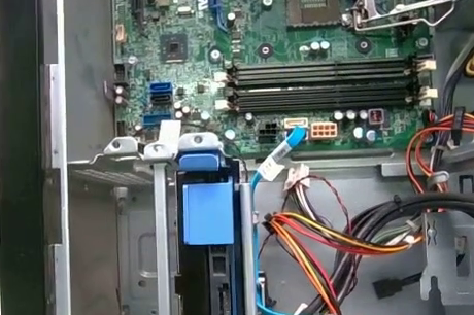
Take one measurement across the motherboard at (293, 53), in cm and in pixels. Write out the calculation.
Real span ~ 24.2 cm
Edges: (114, 53), (428, 53)
Apparent span = 428 - 114 = 314 px
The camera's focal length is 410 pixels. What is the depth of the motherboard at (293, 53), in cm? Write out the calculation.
Depth = focal length * real span / apparent span = 410 * 24.2 / 314 = 31.6 cm
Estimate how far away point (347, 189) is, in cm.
31.9
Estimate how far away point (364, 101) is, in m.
0.306
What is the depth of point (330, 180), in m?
0.320
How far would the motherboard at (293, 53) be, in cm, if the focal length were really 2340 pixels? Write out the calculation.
Depth = focal length * real span / apparent span = 2340 * 24.2 / 314 = 180.3 cm
